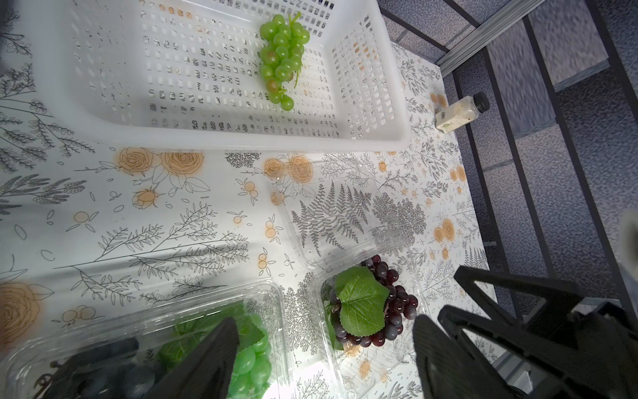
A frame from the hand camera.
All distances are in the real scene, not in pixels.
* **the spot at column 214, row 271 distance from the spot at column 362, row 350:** 23 centimeters
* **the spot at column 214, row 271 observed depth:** 24 centimeters
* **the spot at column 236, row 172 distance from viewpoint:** 28 centimeters
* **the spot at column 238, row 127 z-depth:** 29 centimeters
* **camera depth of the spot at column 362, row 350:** 31 centimeters
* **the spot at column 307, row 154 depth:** 34 centimeters
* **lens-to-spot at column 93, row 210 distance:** 20 centimeters
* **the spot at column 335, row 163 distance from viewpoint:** 37 centimeters
